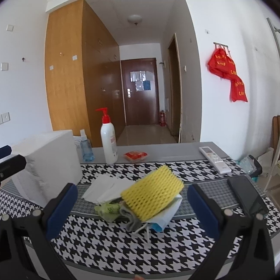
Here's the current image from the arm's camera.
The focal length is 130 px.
(1) What's the distance from my viewpoint to the blue-and-white face mask at (x=164, y=217)?
Solution: 0.19 m
(2) What's the distance from my viewpoint to the houndstooth cloth at (x=110, y=241)?
Solution: 0.19 m
(3) What's the distance from my viewpoint to the spot at (x=190, y=169)?
Solution: 0.40 m
(4) What's the distance from my viewpoint to the white remote at (x=214, y=159)?
Solution: 0.40 m
